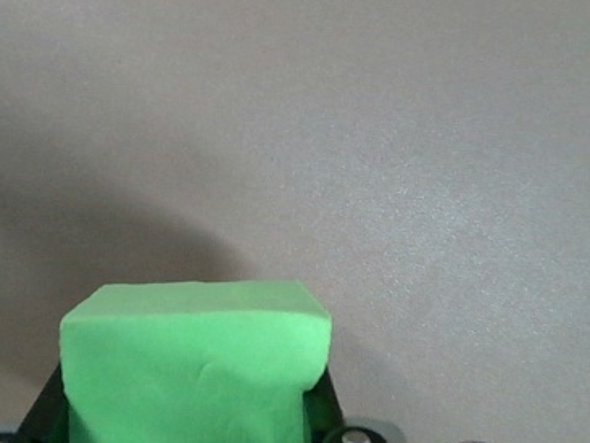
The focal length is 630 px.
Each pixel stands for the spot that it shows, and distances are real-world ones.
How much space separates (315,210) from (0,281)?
0.122 metres

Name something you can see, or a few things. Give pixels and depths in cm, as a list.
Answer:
- green block [195, 368]: 13.2 cm

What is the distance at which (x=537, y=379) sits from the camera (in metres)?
0.255

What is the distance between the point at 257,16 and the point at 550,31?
115mm

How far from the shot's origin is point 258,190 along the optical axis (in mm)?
238

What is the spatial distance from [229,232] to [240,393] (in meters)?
0.109

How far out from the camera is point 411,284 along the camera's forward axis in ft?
0.810

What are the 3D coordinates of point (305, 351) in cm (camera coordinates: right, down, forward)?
(0.2, 2.7, 13.6)

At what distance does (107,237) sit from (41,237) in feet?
0.082

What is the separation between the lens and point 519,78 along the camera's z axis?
0.246 metres

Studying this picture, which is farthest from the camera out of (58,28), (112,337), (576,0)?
(576,0)

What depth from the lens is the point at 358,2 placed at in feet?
0.778

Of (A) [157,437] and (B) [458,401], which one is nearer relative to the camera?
(A) [157,437]

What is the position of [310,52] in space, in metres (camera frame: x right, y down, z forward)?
(0.006, -0.065, 0.236)

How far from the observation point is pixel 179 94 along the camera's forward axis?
232mm

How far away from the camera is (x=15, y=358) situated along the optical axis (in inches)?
9.12

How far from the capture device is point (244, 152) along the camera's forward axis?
0.775ft

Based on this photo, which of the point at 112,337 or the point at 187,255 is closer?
the point at 112,337
